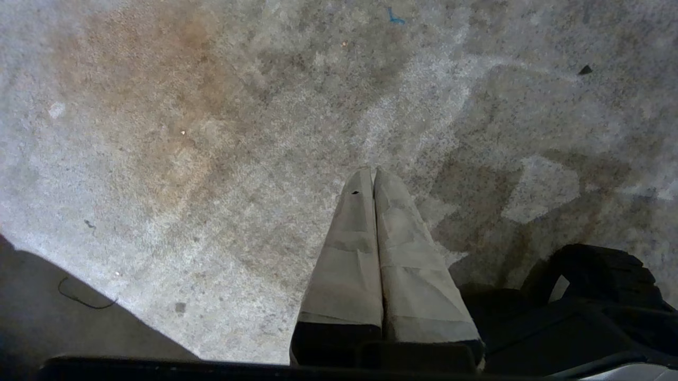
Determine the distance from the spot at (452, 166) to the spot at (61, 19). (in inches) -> 21.0 inches
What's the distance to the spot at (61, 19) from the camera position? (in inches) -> 16.7 inches
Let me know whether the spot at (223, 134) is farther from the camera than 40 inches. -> No
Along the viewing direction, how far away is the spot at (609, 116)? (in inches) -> 17.0 inches
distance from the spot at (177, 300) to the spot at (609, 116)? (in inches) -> 27.0 inches
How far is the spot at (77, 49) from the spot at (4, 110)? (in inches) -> 5.7 inches
